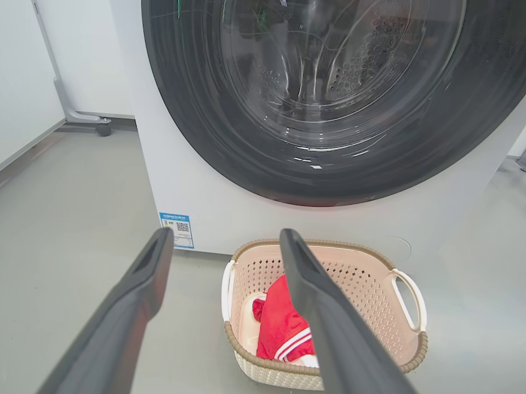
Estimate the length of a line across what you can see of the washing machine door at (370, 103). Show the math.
Real size ≈ 43.1 cm
Opposite edges: (164, 103), (518, 103)
Size in pixels = 518 - 164 = 354 px
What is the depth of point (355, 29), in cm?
34.1
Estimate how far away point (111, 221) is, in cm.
70.8
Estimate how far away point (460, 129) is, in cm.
32.3
